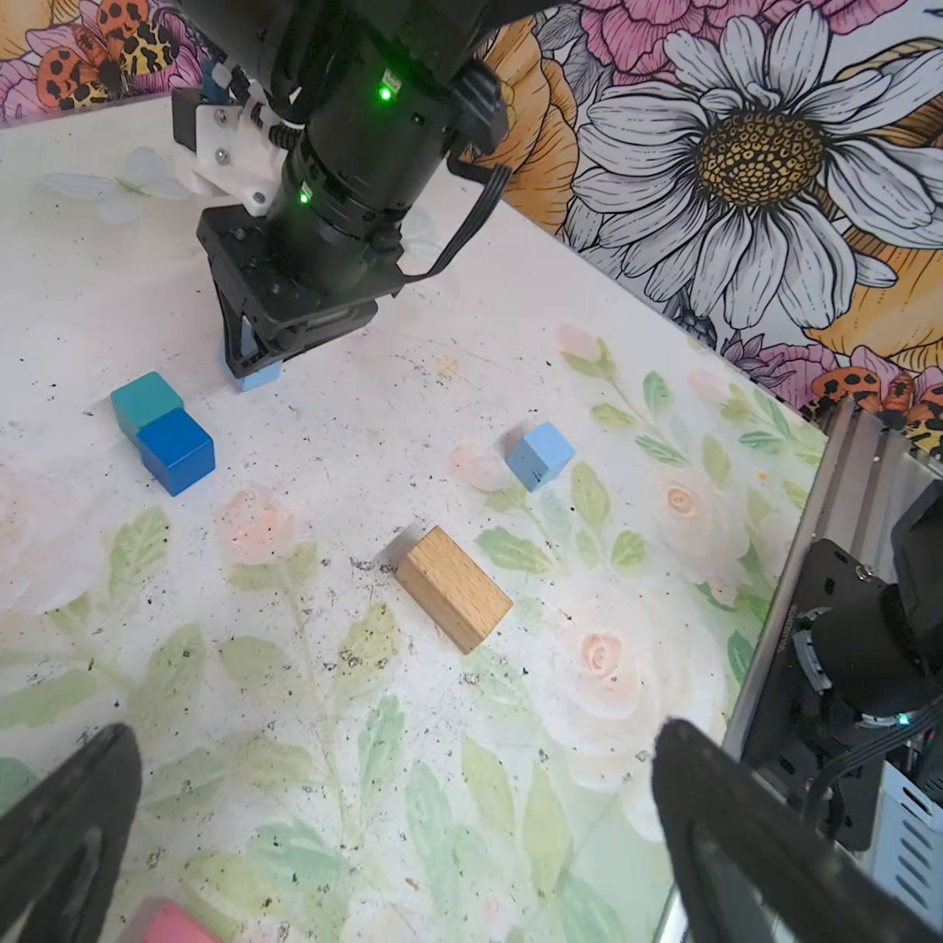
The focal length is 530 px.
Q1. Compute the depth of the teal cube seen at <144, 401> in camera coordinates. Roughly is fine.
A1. I'd estimate 31 cm.

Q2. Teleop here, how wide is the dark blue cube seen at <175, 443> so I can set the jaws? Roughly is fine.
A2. My estimate is 4 cm.

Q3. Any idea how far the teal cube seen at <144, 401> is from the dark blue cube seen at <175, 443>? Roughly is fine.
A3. Roughly 3 cm in a straight line.

